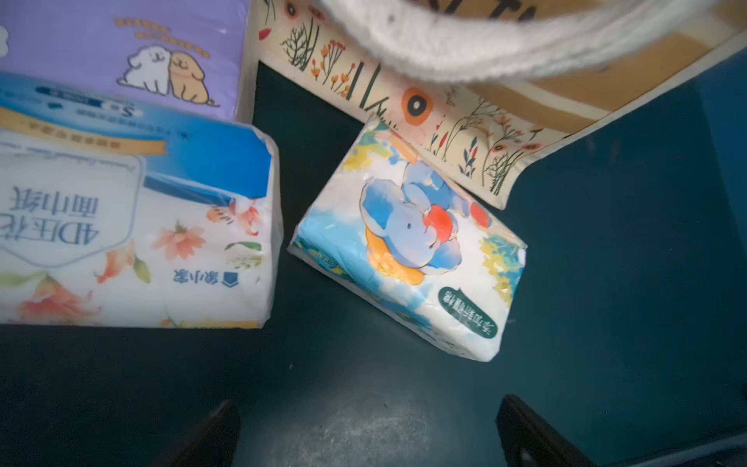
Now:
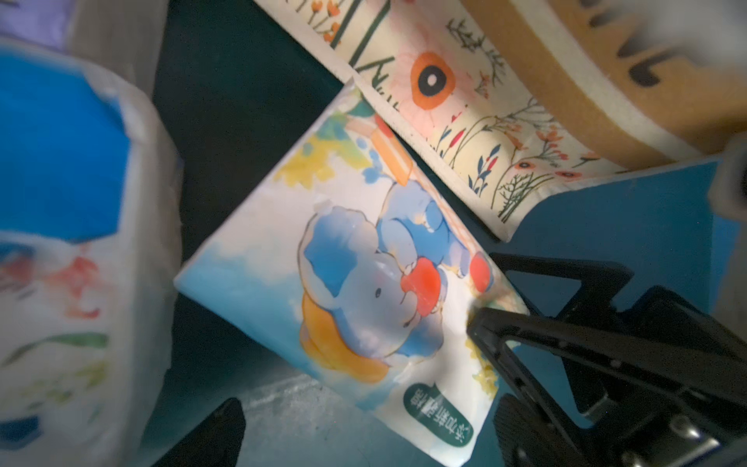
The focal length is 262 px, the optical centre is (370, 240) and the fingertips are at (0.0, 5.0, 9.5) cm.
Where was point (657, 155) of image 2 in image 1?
[581, 119]
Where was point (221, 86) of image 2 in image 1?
[285, 136]
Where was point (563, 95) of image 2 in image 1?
[498, 88]
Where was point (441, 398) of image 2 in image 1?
[466, 299]
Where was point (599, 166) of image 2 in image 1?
[548, 135]
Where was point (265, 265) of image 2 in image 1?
[343, 213]
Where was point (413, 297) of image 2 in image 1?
[433, 229]
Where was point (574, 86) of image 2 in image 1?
[502, 81]
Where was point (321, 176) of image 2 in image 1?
[365, 164]
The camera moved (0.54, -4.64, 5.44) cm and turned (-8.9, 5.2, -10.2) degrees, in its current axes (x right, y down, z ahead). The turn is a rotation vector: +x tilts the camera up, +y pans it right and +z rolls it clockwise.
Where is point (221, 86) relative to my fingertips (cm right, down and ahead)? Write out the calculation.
Match in image 1: (285, 136)
Lens distortion: small
Corrected for the turn = (285, 136) rotated by (8.9, -5.2, 10.2) degrees = (276, 63)
Shift in x = 276 − 221 = 55 px
Pixels from centre = 276 − 370 = -94 px
Depth = (focal length × move right − pixels from centre × move ahead) ÷ shift = (262 × 0.54 − (-94) × 5.44) ÷ 55 = (141.48 − (-511.36)) ÷ 55 = 652.84 ÷ 55 = 11.9 cm
Right of the camera ≈ -6.8 cm
Down from the camera ≈ -6.6 cm
Offset = (right, down, depth) − fingertips = (-6.8, -6.6, 11.9) − (0.0, 5.0, 9.5) = (-6.8, -11.6, 2.4) cm
Between the fingers? no
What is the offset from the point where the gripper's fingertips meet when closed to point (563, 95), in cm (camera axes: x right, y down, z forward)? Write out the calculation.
Match in image 1: (498, 88)
Lens distortion: small
Corrected for the turn = (498, 88) rotated by (8.9, -5.2, 10.2) degrees = (510, 63)
Shift in x = 510 − 563 = -53 px
Pixels from centre = 510 − 370 = 140 px
Depth = (focal length × move right − pixels from centre × move ahead) ÷ shift = (262 × 0.54 − 140 × 5.44) ÷ (-53) = (141.48 − 761.6) ÷ (-53) = -620.12 ÷ (-53) = 11.7 cm
Right of the camera ≈ 8.7 cm
Down from the camera ≈ -6.1 cm
Offset = (right, down, depth) − fingertips = (8.7, -6.1, 11.7) − (0.0, 5.0, 9.5) = (8.7, -11.1, 2.2) cm
Between the fingers? no
